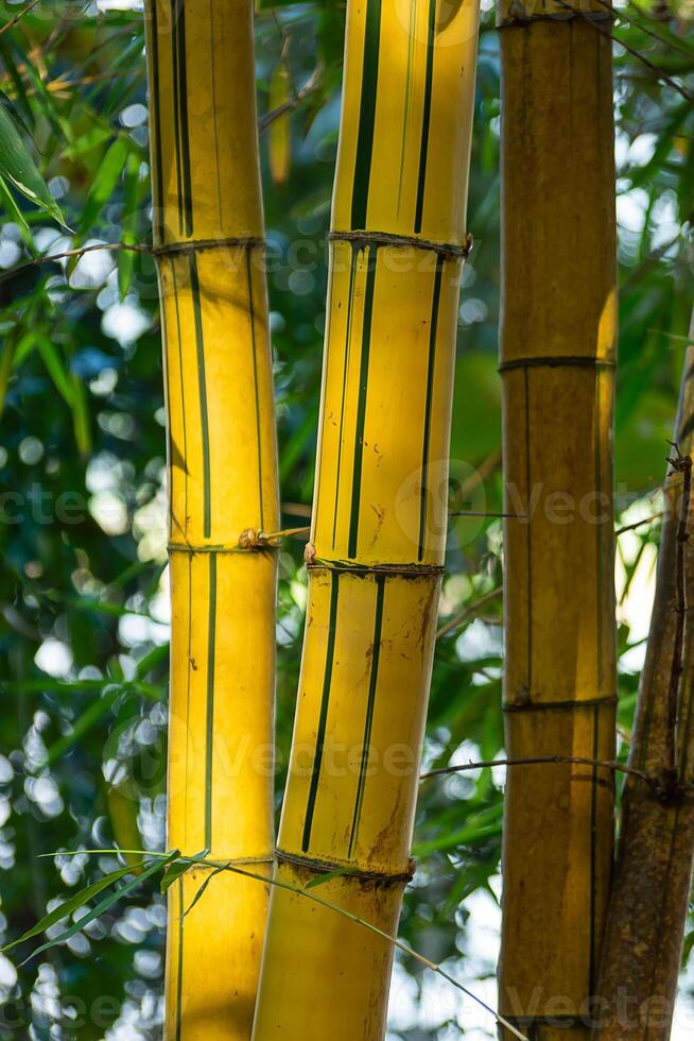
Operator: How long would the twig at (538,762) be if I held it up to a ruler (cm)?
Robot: 17.0 cm
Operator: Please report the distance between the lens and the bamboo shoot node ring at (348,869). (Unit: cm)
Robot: 118.9 cm
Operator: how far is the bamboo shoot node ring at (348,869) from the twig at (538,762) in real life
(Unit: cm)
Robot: 17.8 cm
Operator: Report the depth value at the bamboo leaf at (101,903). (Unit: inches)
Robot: 45.9 in
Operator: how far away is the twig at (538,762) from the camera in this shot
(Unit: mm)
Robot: 1281 mm
